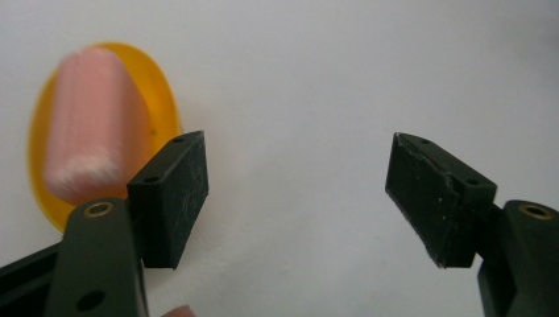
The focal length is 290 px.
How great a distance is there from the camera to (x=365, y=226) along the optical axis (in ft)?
0.66

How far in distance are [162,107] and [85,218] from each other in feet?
0.40

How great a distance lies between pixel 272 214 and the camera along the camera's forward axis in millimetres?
198

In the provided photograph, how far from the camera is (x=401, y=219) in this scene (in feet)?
0.68

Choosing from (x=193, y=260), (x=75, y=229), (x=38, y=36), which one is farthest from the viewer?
(x=38, y=36)

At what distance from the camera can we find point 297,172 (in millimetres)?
215

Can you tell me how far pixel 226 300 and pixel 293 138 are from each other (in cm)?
12.5

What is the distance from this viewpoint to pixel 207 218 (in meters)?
0.19

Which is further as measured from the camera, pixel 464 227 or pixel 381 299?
pixel 381 299

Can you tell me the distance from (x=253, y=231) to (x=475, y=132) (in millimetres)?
216

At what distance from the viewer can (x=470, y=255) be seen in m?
0.08

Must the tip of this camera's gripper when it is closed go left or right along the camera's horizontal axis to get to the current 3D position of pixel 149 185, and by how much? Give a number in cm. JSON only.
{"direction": "left", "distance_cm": 3.8}

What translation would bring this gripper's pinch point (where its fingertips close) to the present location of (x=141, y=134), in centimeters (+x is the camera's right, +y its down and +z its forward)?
(-7.7, -0.8, 4.2)

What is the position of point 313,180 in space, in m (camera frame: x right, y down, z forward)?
(0.025, 0.016, 0.214)

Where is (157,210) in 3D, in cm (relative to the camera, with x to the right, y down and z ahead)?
(-3.2, 1.4, 7.5)

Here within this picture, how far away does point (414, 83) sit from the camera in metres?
0.28

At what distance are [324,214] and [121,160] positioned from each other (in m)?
0.13

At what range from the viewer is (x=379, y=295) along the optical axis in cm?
18.2

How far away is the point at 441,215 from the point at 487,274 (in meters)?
0.02

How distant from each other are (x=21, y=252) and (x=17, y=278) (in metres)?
0.15

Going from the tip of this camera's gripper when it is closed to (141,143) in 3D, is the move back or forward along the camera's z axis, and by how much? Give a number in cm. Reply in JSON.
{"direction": "forward", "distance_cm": 3.5}

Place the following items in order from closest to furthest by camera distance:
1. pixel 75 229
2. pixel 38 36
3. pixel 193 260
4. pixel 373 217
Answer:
pixel 75 229 < pixel 193 260 < pixel 373 217 < pixel 38 36

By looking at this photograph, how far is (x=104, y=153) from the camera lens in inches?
4.47

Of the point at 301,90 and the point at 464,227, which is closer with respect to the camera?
the point at 464,227

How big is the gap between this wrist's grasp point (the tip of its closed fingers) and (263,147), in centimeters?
11.6

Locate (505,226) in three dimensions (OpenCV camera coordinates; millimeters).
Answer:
(52, 16, 65)

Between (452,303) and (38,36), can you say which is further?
(38,36)
